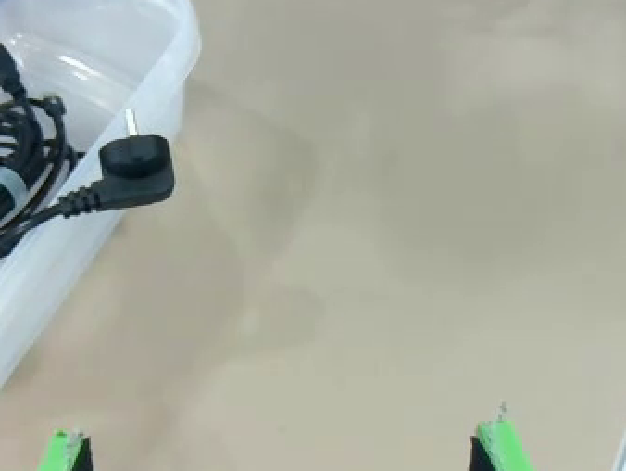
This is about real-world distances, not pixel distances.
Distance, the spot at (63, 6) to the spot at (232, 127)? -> 153 millimetres
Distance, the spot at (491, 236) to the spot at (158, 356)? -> 243 millimetres
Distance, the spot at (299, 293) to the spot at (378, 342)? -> 61 millimetres
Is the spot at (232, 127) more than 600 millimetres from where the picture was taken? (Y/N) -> N
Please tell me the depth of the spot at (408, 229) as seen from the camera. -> 464 millimetres
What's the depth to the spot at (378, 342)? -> 430 millimetres
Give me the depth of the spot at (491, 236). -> 466 millimetres
